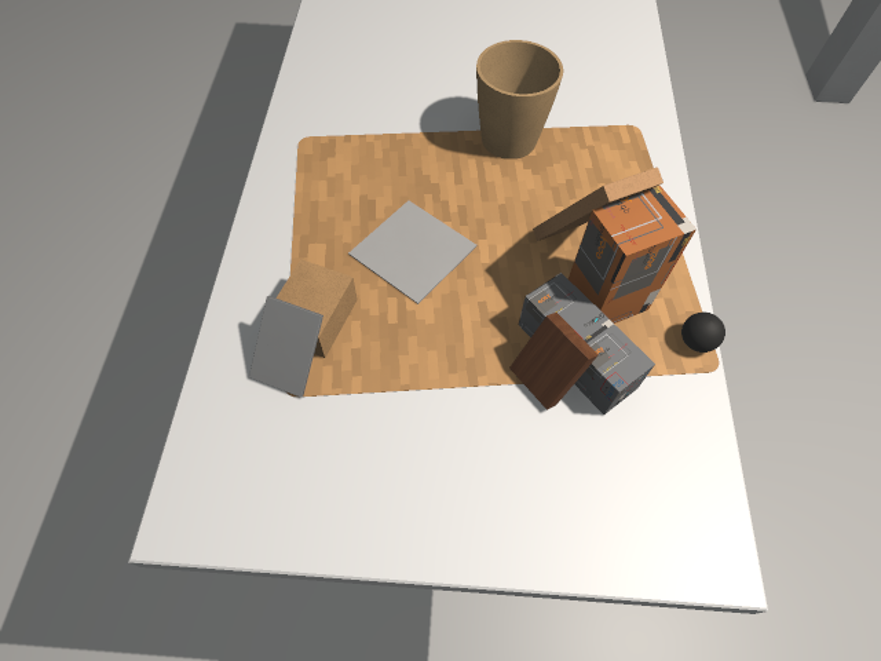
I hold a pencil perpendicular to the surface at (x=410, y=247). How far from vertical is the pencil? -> About 0°
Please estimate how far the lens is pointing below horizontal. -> About 60°
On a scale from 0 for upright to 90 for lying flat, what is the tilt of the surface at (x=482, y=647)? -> About 90°
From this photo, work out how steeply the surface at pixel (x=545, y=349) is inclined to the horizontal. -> About 62°
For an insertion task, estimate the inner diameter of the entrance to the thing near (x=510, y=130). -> About 0.088 meters
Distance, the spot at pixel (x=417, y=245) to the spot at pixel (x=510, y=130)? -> About 0.171 meters
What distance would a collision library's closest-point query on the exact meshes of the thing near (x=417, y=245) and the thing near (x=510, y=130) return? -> About 0.122 meters
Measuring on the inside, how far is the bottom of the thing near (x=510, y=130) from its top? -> About 0.101 meters
